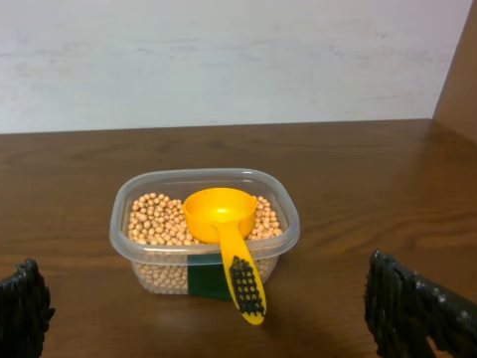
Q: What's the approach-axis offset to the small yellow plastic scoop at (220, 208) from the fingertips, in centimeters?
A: around 19.6 cm
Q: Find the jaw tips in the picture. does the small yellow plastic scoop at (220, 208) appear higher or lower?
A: higher
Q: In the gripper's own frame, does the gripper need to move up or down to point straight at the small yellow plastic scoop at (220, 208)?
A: down
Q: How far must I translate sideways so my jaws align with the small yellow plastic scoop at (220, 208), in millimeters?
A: 19 mm right
